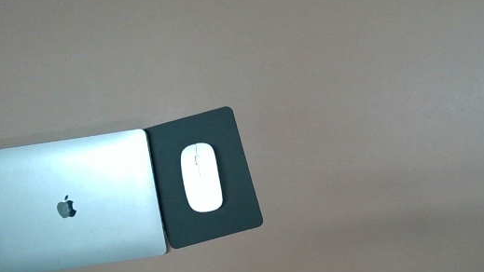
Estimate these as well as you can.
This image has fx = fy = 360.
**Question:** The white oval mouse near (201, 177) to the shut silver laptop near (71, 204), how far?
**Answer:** 21.8cm

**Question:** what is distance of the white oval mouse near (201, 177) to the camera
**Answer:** 58.8cm

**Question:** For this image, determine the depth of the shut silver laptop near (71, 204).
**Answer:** 58.6cm

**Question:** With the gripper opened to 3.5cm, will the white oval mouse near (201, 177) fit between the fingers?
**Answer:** No

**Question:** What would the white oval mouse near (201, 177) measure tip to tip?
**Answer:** 11.2cm

